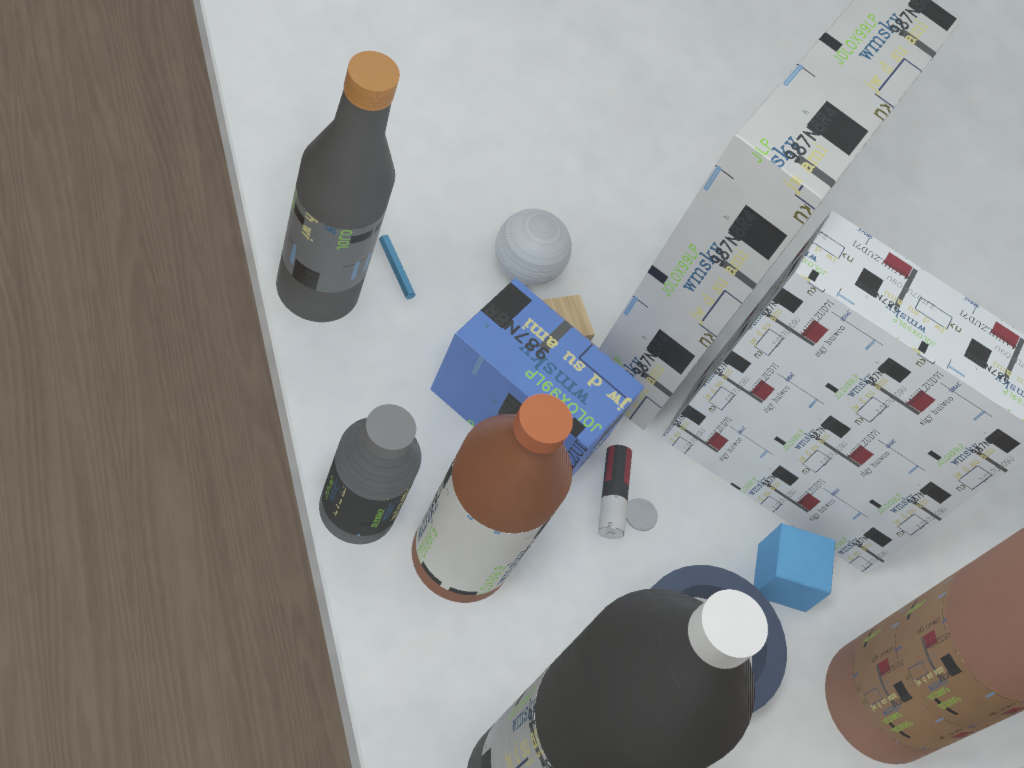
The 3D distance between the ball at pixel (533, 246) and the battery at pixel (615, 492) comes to 19 centimetres.
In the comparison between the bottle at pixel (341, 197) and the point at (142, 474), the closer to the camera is the bottle at pixel (341, 197).
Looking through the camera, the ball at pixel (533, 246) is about 97 centimetres away.
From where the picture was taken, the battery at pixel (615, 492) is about 93 centimetres away.
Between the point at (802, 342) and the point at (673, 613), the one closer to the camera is the point at (673, 613).
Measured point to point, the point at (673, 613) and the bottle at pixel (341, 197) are 36 centimetres apart.
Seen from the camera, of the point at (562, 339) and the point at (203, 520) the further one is the point at (203, 520).
